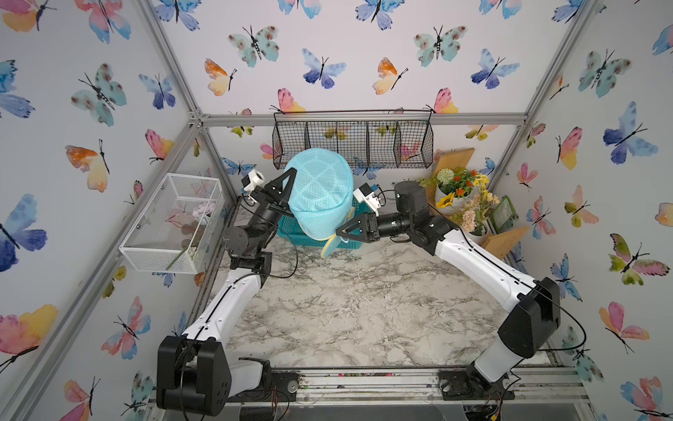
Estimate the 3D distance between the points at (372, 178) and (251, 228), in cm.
72.5
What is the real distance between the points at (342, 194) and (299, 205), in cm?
9.7
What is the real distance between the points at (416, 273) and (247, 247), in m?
0.667
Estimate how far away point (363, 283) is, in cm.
96.5
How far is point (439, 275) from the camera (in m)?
0.985
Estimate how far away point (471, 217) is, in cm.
87.1
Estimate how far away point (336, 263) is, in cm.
101.9
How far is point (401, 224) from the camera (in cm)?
64.1
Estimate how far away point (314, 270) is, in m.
0.996
